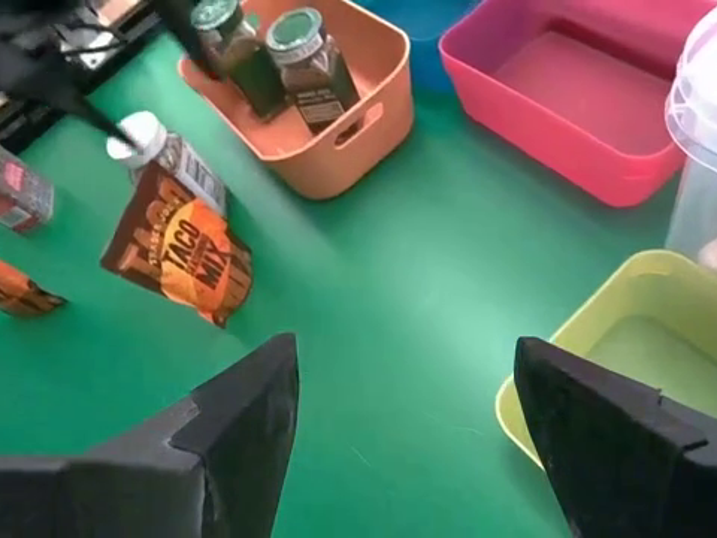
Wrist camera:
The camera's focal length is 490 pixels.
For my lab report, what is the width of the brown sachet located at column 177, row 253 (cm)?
My estimate is 7.2 cm.
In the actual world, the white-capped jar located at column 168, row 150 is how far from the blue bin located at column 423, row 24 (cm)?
Best guess: 28.7 cm.
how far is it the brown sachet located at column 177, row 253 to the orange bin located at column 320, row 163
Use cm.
Just about 12.3 cm.
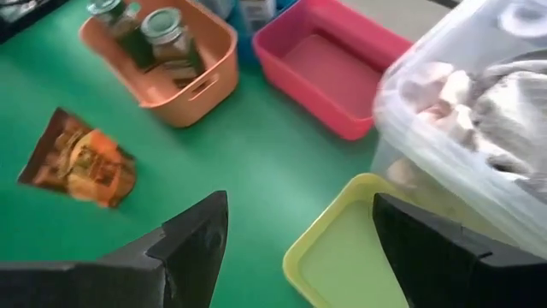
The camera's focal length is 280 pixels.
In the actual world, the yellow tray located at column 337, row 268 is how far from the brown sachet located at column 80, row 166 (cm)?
Best guess: 29.3 cm.
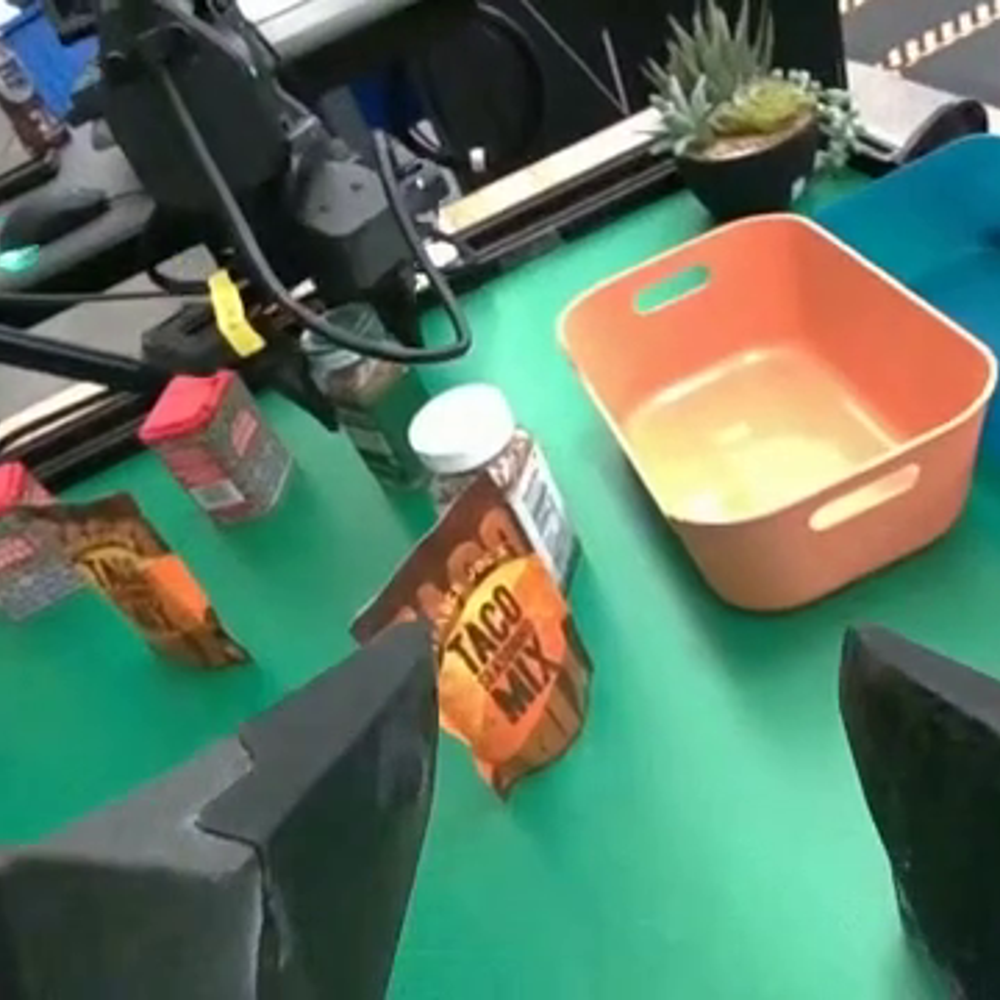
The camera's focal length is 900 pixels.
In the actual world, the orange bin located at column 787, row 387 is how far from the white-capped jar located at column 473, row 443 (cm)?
Best guess: 20.9 cm.
